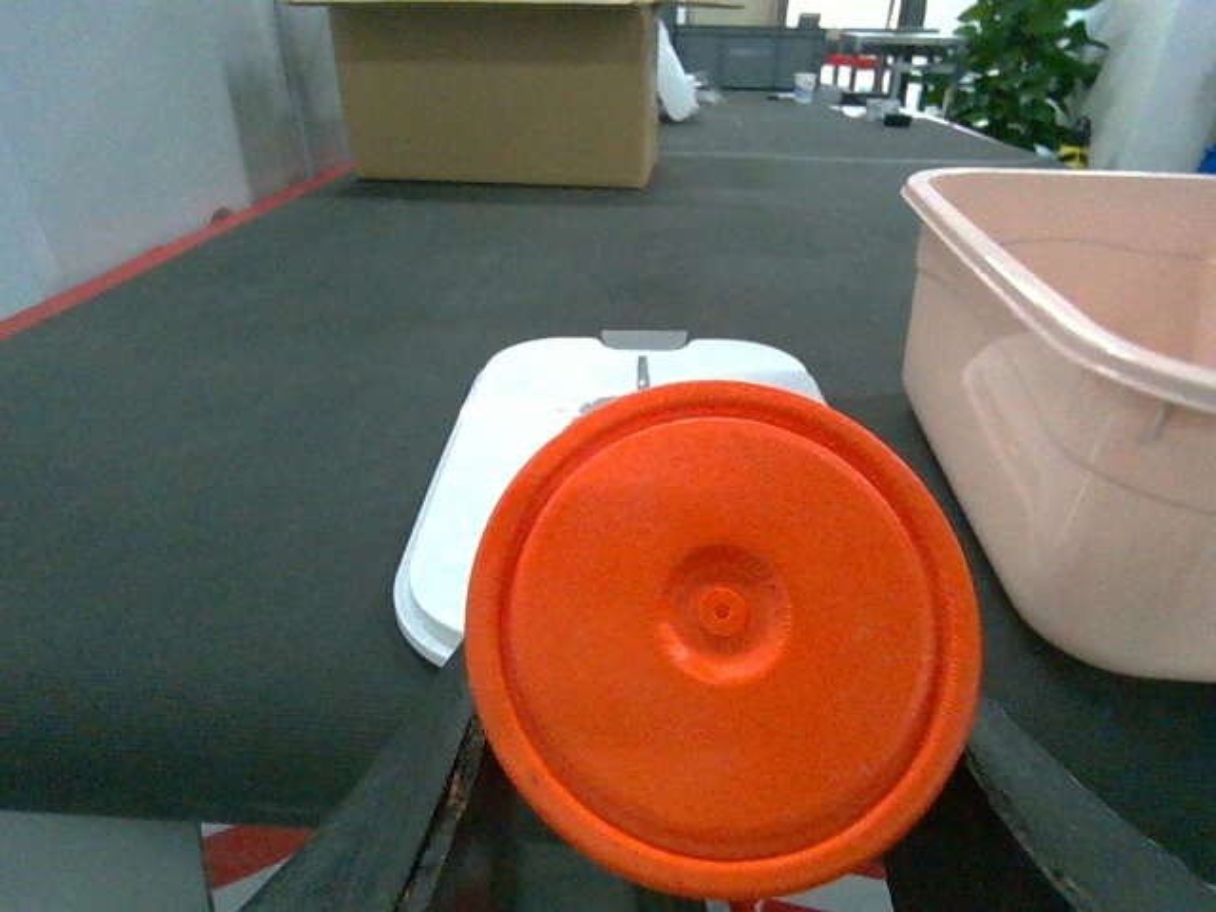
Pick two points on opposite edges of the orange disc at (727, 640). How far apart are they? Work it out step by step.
Real span: about 4.4 cm
Edge pixels: (466, 640), (979, 640)
Apparent span = 979 - 466 = 513 px
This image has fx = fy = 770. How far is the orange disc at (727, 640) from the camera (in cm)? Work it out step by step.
Distance from the camera = focal length * real span / apparent span = 770 * 4.4 / 513 = 6.6 cm
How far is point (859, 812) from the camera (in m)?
0.066
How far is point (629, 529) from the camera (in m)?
0.068
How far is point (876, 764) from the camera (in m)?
0.065
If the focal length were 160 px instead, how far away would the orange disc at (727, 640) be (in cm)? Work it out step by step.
Distance from the camera = focal length * real span / apparent span = 160 * 4.4 / 513 = 1.4 cm
